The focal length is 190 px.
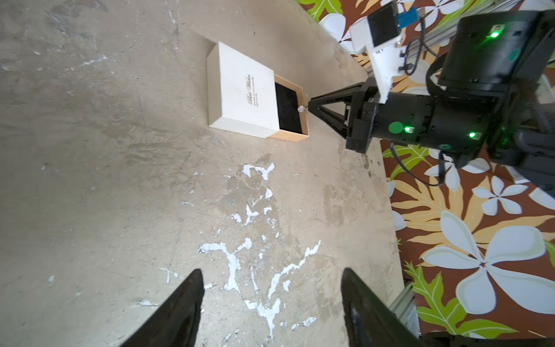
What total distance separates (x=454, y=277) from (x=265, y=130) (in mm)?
710

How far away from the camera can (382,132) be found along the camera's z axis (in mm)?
250

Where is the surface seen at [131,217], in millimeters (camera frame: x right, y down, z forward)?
(-131, 40, 176)

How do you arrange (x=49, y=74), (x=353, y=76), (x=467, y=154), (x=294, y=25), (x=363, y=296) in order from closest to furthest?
1. (x=363, y=296)
2. (x=49, y=74)
3. (x=467, y=154)
4. (x=294, y=25)
5. (x=353, y=76)

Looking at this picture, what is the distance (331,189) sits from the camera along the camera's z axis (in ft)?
1.360

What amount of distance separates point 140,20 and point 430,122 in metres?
0.339

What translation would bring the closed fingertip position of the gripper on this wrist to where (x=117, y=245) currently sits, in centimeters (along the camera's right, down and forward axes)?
(-13.6, 0.9, 7.1)

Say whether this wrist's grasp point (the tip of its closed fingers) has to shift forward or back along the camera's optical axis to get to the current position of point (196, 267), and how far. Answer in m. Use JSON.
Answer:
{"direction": "forward", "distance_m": 0.111}

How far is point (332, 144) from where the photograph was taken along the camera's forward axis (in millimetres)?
452

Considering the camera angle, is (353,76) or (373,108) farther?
(353,76)

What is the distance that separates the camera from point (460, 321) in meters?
0.559

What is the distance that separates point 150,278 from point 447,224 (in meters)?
0.766

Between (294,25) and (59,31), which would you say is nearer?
(59,31)

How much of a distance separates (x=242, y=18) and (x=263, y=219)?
1.003 feet

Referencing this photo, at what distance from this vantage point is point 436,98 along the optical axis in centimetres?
22.2

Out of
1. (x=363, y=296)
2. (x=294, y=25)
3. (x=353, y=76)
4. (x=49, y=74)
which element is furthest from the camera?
(x=353, y=76)

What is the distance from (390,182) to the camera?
2.372 feet

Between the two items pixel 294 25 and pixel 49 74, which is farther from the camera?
pixel 294 25

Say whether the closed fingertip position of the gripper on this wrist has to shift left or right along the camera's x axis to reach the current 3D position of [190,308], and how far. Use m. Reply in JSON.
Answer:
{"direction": "left", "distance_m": 0.035}

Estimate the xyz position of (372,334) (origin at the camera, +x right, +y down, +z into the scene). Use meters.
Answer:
(0.034, 0.054, 0.068)

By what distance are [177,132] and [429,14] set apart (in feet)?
2.534

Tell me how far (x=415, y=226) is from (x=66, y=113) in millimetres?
844

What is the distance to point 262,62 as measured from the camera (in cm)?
33.6

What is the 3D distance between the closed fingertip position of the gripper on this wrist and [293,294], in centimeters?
23.3

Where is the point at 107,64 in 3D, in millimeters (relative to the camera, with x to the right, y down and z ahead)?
(-160, -95, 185)

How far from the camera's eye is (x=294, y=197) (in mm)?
332

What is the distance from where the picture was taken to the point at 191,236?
0.208m
